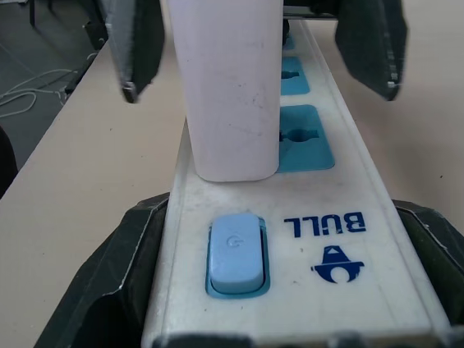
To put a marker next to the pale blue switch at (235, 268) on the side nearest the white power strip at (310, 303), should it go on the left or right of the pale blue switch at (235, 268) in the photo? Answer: right
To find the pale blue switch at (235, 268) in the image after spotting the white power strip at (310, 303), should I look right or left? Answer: left
